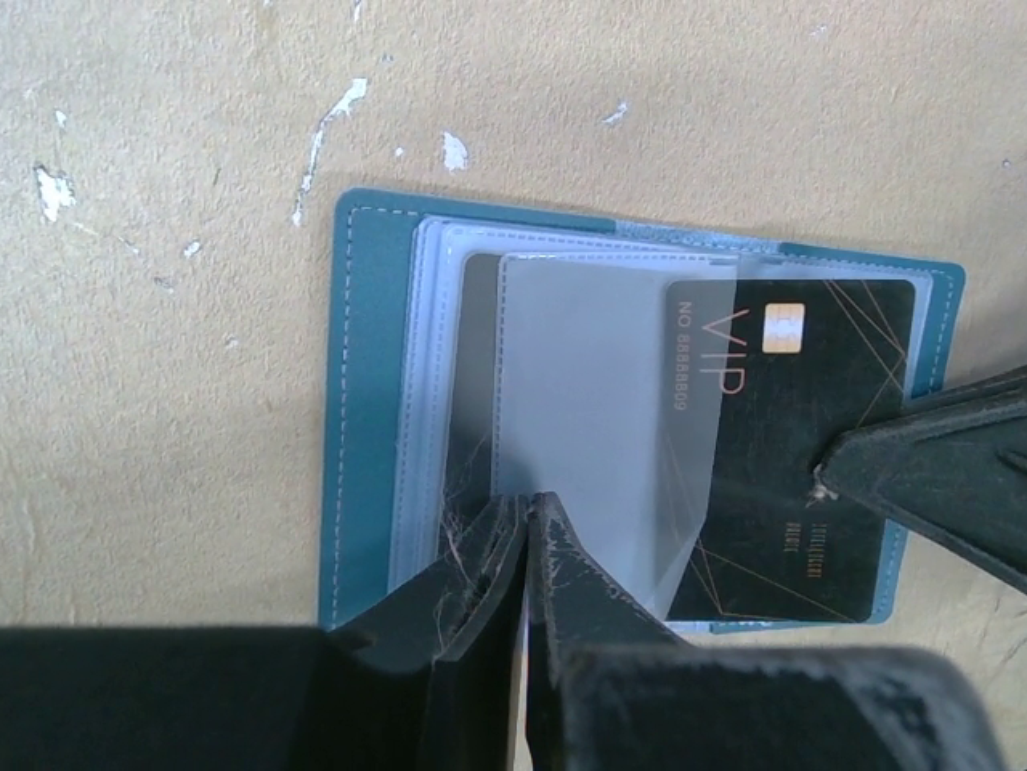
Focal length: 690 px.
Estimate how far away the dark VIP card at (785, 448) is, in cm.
18.4
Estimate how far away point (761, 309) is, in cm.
16.4
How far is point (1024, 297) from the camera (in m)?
0.20
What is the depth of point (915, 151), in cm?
17.7
